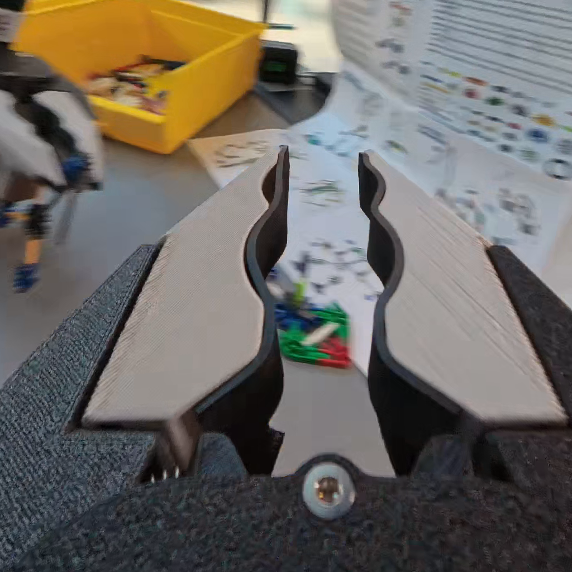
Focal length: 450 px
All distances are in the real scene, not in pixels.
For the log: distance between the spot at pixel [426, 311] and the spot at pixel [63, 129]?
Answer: Roughly 11.3 in in a straight line.
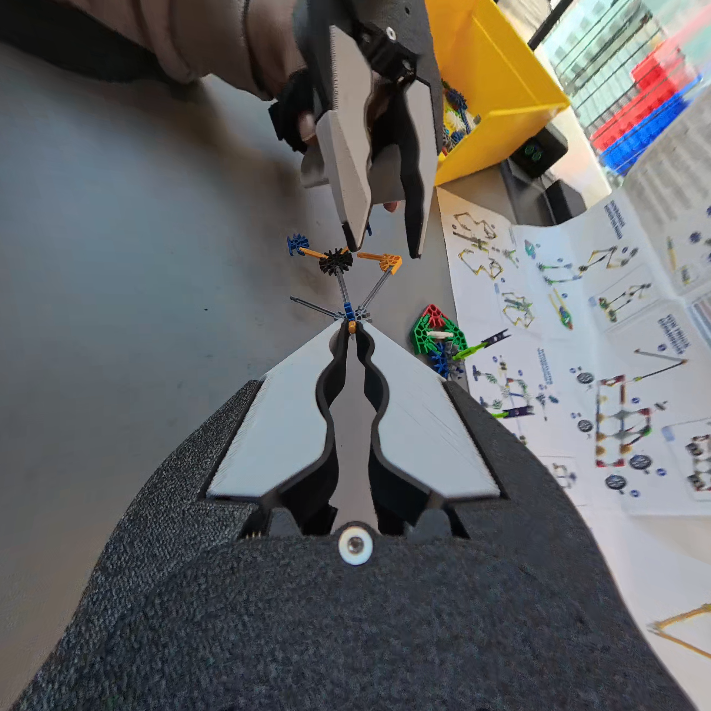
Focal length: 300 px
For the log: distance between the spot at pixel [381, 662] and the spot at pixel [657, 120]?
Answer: Roughly 213.2 in in a straight line.
